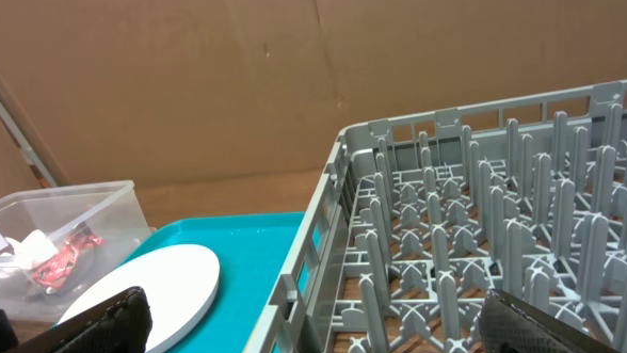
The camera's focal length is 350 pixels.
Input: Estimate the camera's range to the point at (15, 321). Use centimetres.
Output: 44.4cm
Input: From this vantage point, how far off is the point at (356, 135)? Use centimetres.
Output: 51.3cm
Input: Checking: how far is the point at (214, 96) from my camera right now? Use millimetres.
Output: 654mm
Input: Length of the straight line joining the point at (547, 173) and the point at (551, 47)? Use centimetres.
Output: 25.5cm
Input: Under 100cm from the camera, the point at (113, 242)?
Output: Yes
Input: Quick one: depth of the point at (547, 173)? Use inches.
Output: 13.0in
